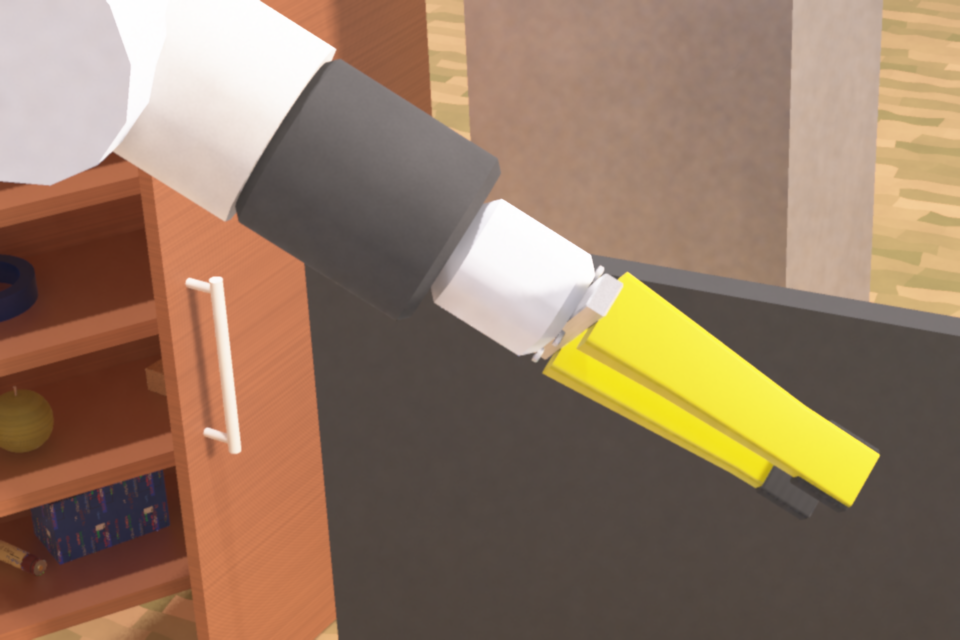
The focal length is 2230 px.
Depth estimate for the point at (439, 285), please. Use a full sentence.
In this image, the depth of the point at (439, 285) is roughly 0.63 m.
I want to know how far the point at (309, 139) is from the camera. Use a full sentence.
The point at (309, 139) sits 0.61 m from the camera.
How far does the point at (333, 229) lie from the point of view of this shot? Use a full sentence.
From the viewpoint of this photo, the point at (333, 229) is 0.61 m away.
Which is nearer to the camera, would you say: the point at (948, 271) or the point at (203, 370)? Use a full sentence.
For the point at (948, 271) versus the point at (203, 370), closer to the camera is the point at (203, 370).
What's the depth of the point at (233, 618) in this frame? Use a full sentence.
The distance between the lens and the point at (233, 618) is 2.04 m.
